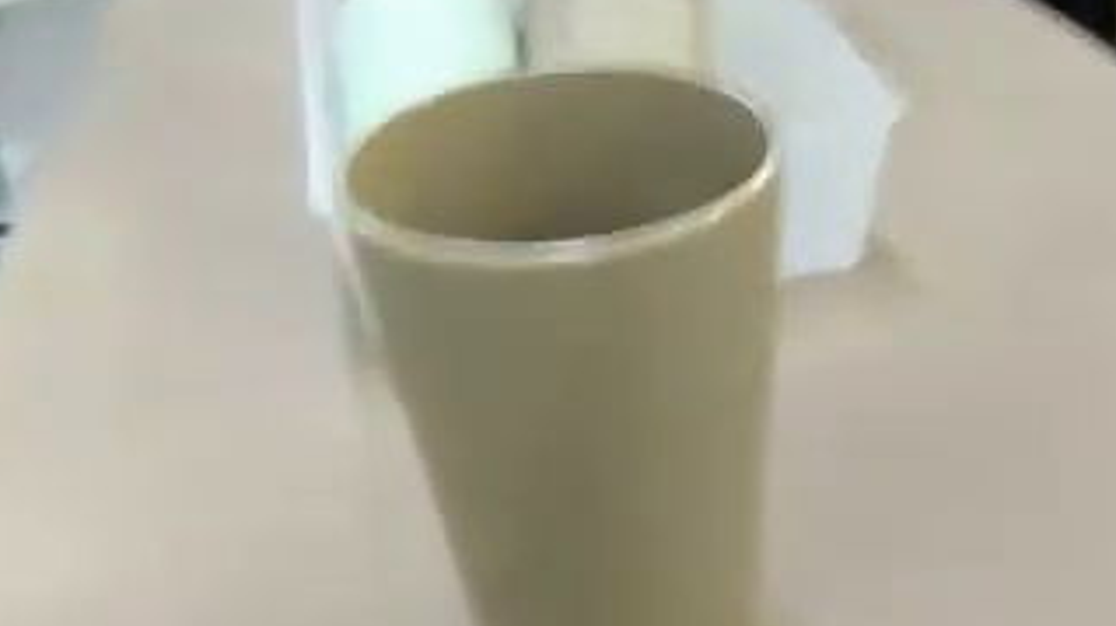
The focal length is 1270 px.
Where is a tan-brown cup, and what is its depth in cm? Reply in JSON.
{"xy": [554, 421], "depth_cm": 22.8}
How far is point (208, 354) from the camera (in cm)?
48.1
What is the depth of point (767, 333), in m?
0.246
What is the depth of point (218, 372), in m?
0.469
